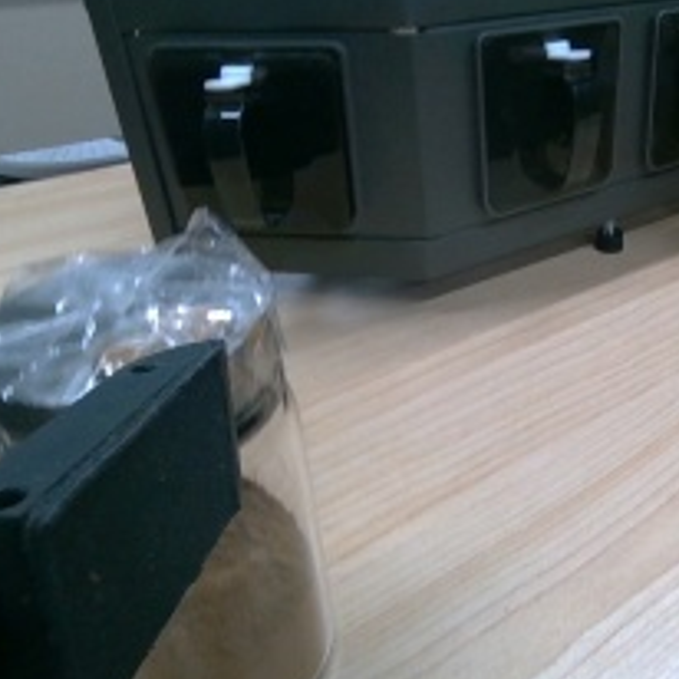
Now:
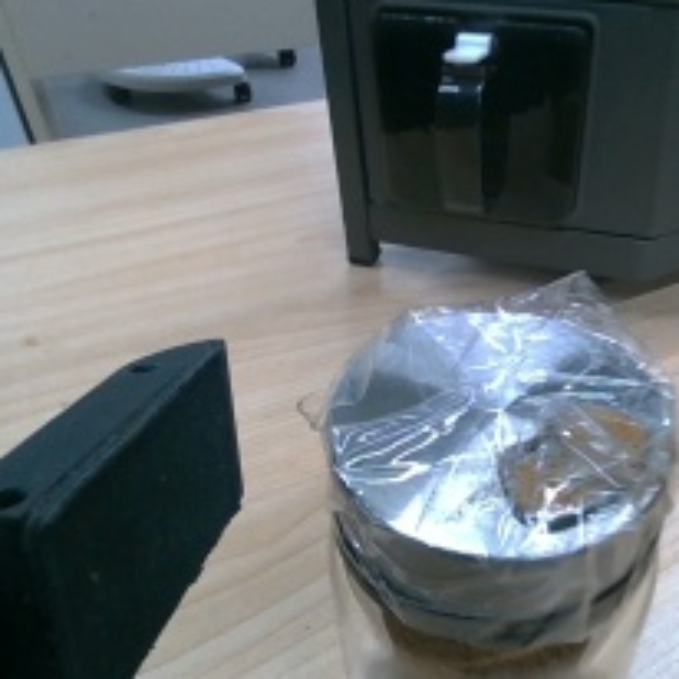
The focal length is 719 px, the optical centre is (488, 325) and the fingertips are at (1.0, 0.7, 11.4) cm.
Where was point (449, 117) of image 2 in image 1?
[216, 138]
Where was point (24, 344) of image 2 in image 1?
out of view
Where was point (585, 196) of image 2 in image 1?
[362, 205]
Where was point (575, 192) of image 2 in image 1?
[351, 202]
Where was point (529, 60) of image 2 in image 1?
[287, 87]
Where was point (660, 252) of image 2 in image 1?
[443, 250]
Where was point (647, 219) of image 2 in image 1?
[422, 220]
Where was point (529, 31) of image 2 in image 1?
[283, 60]
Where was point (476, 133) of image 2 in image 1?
[241, 151]
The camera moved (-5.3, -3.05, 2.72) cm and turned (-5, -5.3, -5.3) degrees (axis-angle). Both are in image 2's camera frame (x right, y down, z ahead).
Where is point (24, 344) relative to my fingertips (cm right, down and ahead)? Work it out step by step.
In image 1: out of view, so can't triangulate
Estimated depth ≈ 26.7 cm
Right of the camera ≈ -17.4 cm
Down from the camera ≈ 0.7 cm
Offset = (right, down, depth) - fingertips = (-17.4, 0.7, 26.7) - (1.0, 0.7, 11.4) = (-18.4, 0.0, 15.3) cm
Would closing now pinch that exact spot? no
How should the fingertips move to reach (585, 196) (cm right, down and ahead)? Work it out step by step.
In image 1: (362, 205)
Lens distortion: small
Corrected for the turn = (362, 205) rotated by (5, 5.3, 5.3) degrees = (442, 133)
Shift in x = 442 - 585 = -143 px
Pixels from centre = 442 - 488 = -46 px
Depth = (focal length × move right - pixels from centre × move ahead) / shift = (719 × (-5.3) - (-46) × 2.72) / (-143) = (-3810.7 - (-125.12)) / (-143) = -3685.58 / (-143) = 25.8 cm
Right of the camera = (x - centre x) × depth / focal length = (585 - 488) × 25.8 / 719 = 3.5 cm
Down from the camera = (y - centre y) × depth / focal length = (196 - 325) × 25.8 / 719 = -4.6 cm
Offset = (right, down, depth) - fingertips = (3.5, -4.6, 25.8) - (1.0, 0.7, 11.4) = (2.5, -5.3, 14.4) cm
Would closing now pinch that exact spot? no
